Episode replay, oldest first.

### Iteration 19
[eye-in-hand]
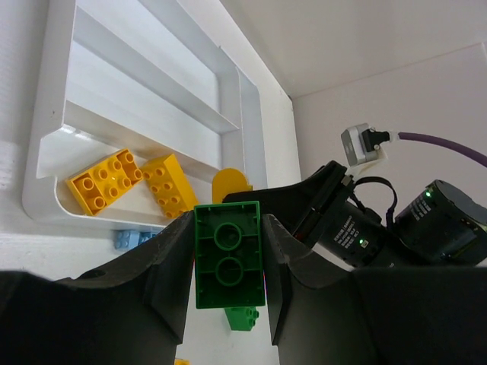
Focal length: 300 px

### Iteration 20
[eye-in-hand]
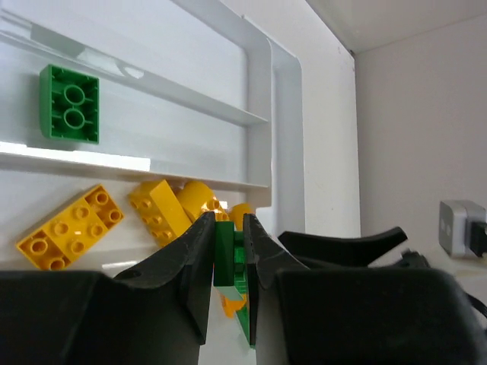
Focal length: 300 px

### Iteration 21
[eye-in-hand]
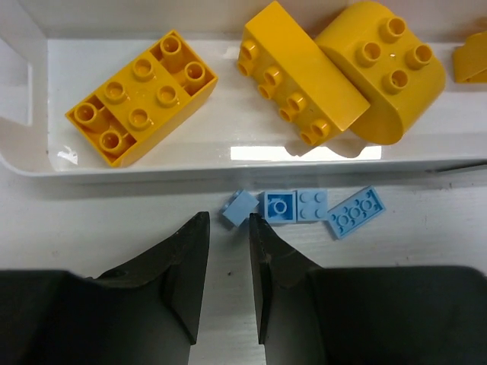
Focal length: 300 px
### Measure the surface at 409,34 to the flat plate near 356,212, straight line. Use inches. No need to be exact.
3 inches.

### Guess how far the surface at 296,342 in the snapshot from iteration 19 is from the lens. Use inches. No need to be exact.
3 inches.

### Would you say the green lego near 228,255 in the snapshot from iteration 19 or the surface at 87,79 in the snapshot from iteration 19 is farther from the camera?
The surface at 87,79 in the snapshot from iteration 19.

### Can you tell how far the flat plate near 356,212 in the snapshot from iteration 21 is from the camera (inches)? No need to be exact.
6 inches.

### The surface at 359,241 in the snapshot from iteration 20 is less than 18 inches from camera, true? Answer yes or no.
Yes.

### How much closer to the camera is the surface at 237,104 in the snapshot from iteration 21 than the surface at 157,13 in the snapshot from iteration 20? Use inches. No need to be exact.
5 inches.

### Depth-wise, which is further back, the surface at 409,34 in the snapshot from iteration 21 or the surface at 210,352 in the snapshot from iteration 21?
The surface at 210,352 in the snapshot from iteration 21.

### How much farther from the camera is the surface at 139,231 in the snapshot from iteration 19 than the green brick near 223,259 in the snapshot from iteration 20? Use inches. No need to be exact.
5 inches.

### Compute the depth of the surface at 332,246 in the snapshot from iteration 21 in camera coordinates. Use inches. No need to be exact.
6 inches.

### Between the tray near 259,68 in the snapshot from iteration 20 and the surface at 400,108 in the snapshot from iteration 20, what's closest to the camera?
The tray near 259,68 in the snapshot from iteration 20.

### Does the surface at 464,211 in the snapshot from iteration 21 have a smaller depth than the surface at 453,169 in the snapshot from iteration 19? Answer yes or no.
Yes.

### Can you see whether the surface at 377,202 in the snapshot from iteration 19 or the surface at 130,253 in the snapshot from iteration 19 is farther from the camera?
The surface at 377,202 in the snapshot from iteration 19.

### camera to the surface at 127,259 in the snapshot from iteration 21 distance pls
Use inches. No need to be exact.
6 inches.

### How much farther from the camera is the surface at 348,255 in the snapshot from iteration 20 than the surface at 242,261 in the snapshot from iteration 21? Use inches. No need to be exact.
6 inches.

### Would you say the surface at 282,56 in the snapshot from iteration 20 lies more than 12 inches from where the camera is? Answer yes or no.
Yes.

